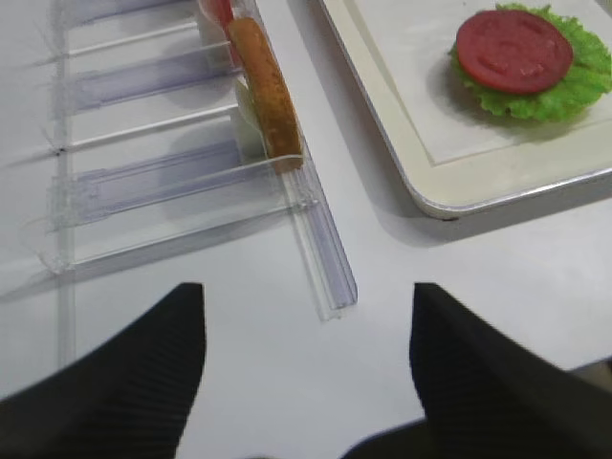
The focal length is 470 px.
Determine whether the tray at pixel 415,158 is located at a distance greater than 600 mm from the camera. True or false?
Answer:
false
So how far away from us is the point at 180,22 in this picture?
Answer:
437 mm
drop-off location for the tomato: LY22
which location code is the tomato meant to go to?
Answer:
LY22
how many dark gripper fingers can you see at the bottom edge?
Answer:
Two
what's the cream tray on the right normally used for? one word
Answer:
Carrying
What's the depth to the tomato slice at pixel 513,52?
Answer:
351 mm
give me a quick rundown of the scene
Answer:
A clear plastic rack on a white table holds a brown, patty-like piece and something red at the top. To the right is a cream tray with a red tomato slice sitting on green lettuce. Blurry dark gripper parts show along the bottom.
Estimate the distance that separates the tomato slice at pixel 513,52 and the lettuce leaf at pixel 564,91.
Answer:
46 mm
